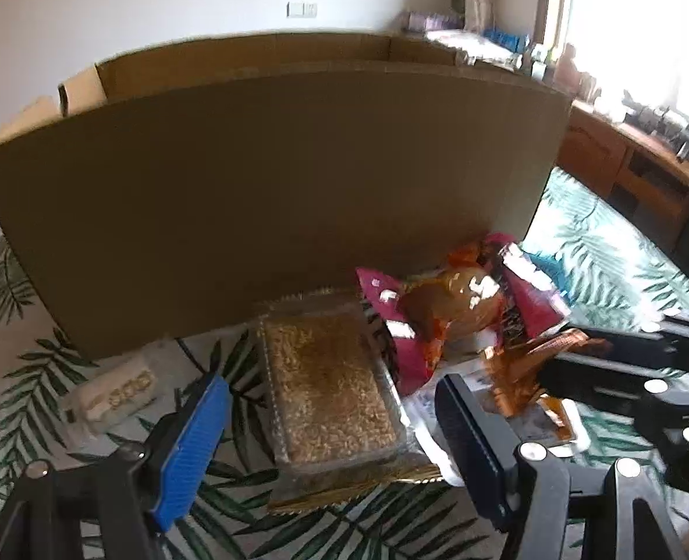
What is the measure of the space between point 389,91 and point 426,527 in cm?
16.9

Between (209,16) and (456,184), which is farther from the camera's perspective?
(209,16)

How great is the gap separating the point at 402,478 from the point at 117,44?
6.680ft

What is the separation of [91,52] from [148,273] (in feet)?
6.385

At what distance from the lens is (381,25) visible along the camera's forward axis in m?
1.743

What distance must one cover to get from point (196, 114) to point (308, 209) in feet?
0.206

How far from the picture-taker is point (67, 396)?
12.7 centimetres

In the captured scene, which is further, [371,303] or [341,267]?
[341,267]

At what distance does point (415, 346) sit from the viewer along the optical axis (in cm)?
14.9

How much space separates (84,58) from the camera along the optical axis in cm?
117.5

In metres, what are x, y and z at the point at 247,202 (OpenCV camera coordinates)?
(-0.037, -0.030, 0.132)

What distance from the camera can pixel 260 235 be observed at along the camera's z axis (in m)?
0.146

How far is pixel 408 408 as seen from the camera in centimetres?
14.5

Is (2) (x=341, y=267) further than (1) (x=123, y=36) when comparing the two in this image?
No

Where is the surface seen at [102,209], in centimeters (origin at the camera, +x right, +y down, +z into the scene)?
(-8.7, -2.6, 10.6)

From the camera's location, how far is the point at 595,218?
0.995ft

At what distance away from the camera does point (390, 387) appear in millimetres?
138

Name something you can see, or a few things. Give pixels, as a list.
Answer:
- clear-wrapped golden grain bar [331,394]
